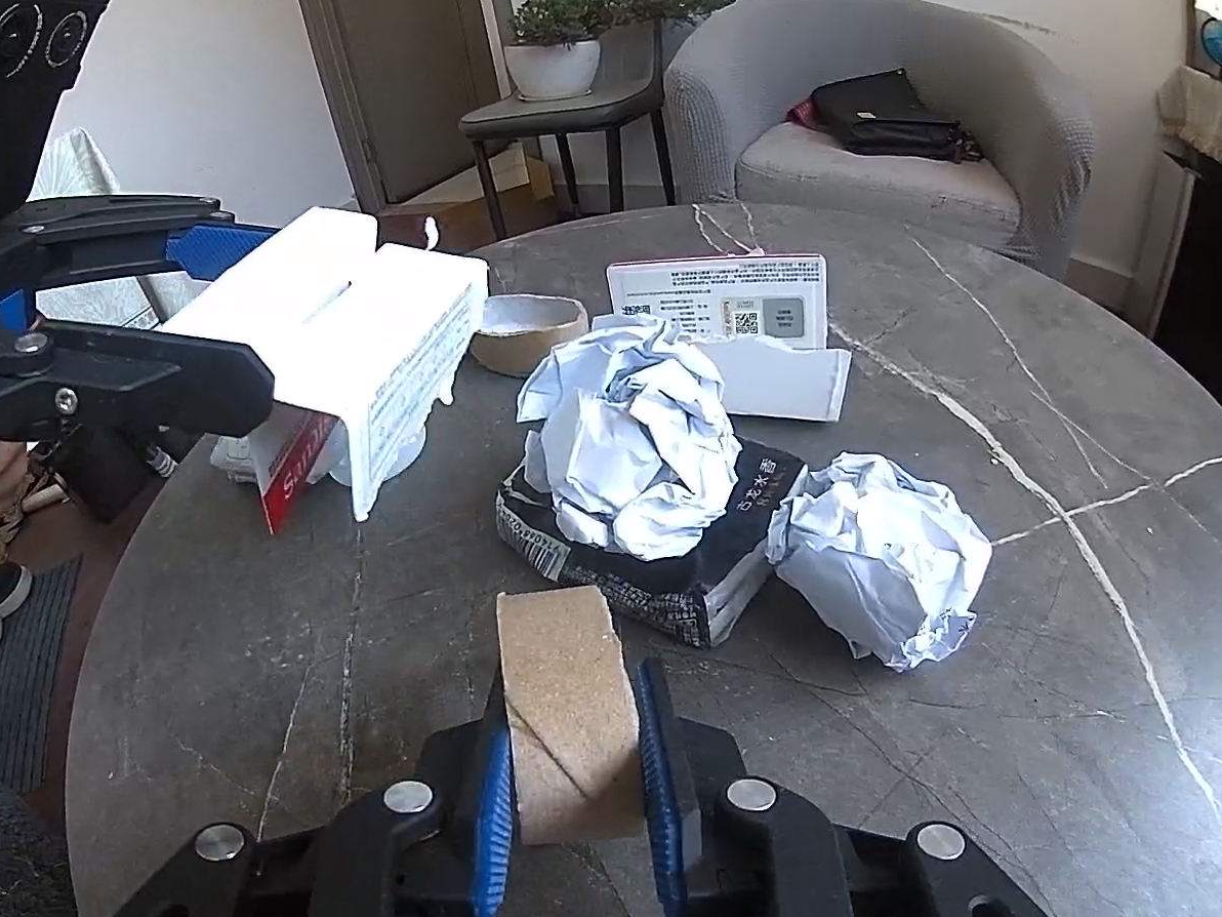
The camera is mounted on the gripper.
What's the cardboard roll's width (cm)? Number only. -> 2.1
Measure the straight-line distance from the cardboard roll at pixel x=565, y=713 to the black packet at pixel x=682, y=580. (Unit: cm) Number only. -> 4.8
At what distance from the camera does the cardboard roll appear (cm)? Number only. -> 10.2
